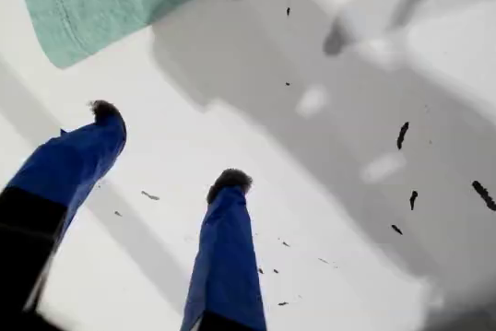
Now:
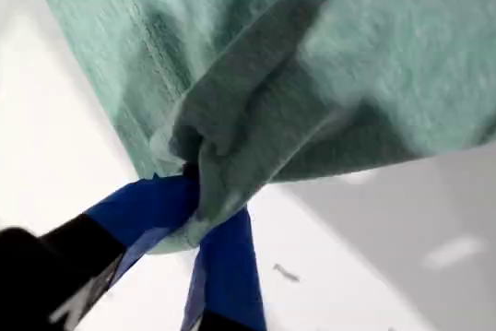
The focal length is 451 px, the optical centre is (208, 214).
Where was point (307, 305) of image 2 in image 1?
[167, 212]
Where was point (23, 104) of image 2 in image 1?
out of view
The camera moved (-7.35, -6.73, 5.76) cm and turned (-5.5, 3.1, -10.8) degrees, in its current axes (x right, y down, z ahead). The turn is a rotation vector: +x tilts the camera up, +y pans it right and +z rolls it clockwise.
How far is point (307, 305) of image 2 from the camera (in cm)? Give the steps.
Match in image 1: (167, 212)
Lens distortion: small
Corrected for the turn = (167, 212) rotated by (5.5, -3.1, 10.8) degrees = (147, 159)
Shift in x = 147 - 307 = -160 px
Pixels from centre = 147 - 208 = -61 px
Depth = (focal length · move right - pixels from centre · move ahead) / shift = (451 · (-7.35) - (-61) · 5.76) / (-160) = (-3314.85 - (-351.36)) / (-160) = -2963.49 / (-160) = 18.5 cm
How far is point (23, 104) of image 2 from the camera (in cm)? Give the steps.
Match in image 1: out of view, so can't triangulate
Depth ≈ 18.9 cm
